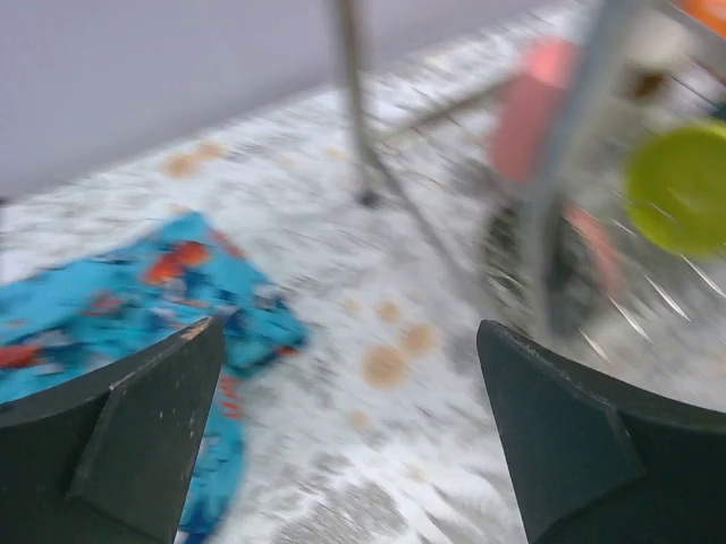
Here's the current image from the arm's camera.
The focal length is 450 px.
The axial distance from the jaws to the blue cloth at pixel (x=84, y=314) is 15.8 cm.
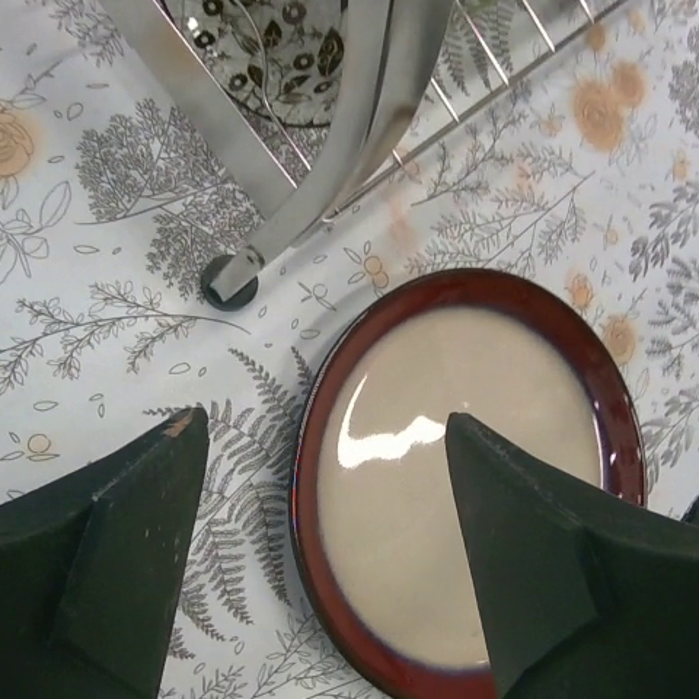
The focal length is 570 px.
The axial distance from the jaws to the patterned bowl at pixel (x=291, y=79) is 13.7 cm.
